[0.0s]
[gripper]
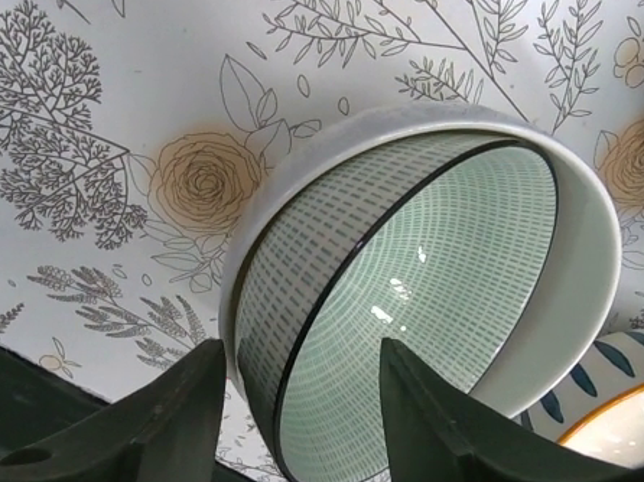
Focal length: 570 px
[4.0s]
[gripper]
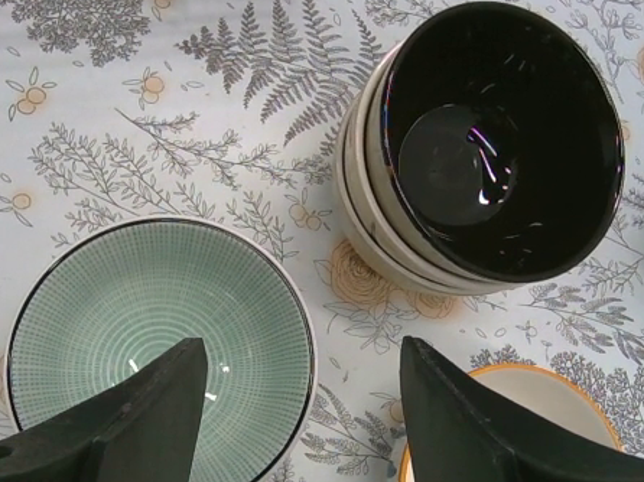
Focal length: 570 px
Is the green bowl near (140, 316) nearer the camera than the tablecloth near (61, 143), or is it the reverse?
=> That would be the green bowl.
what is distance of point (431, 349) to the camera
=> 13.1 centimeters.
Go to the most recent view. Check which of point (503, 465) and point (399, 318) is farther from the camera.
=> Point (399, 318) is deeper.
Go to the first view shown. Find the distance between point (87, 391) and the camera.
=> It's about 23.8 centimeters away.
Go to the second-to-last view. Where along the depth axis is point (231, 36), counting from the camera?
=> It's about 17.8 centimeters away.
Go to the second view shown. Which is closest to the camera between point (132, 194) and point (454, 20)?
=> That would be point (454, 20).
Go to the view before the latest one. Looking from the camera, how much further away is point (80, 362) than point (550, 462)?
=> Point (80, 362) is 16.0 centimeters farther back.
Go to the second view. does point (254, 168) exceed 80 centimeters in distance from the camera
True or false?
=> false
